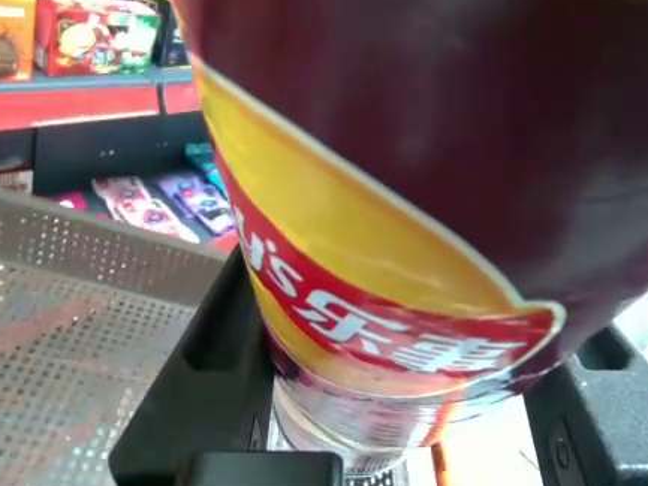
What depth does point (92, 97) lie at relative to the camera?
2.020 ft

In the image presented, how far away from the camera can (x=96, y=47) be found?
593mm

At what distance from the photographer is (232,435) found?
0.247 feet

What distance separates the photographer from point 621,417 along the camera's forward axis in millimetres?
74

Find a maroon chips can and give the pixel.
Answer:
(481,163)

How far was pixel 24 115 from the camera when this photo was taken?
56.1cm

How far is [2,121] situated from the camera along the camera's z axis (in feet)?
1.787

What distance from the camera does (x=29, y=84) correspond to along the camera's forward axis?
0.556 m
